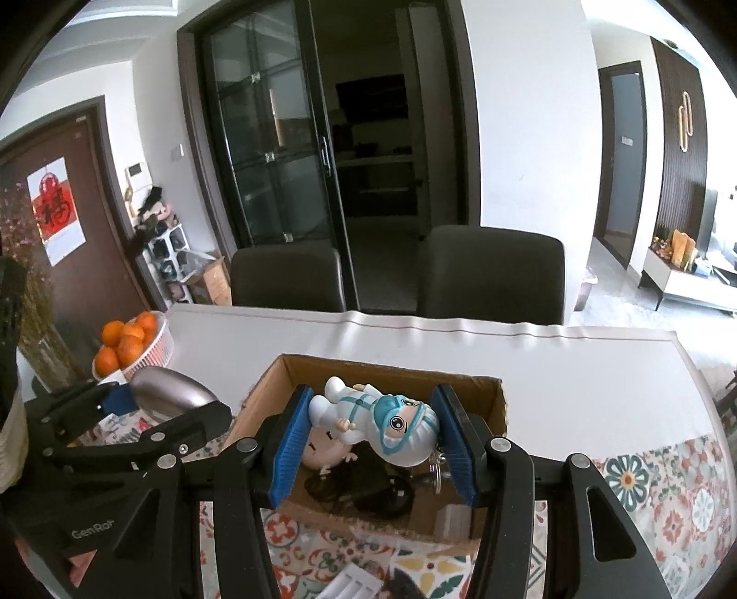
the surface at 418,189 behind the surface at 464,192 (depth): 0.2 m.
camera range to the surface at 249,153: 1.3 m.
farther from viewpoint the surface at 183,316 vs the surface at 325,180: The surface at 325,180.
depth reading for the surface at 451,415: 0.1 m.
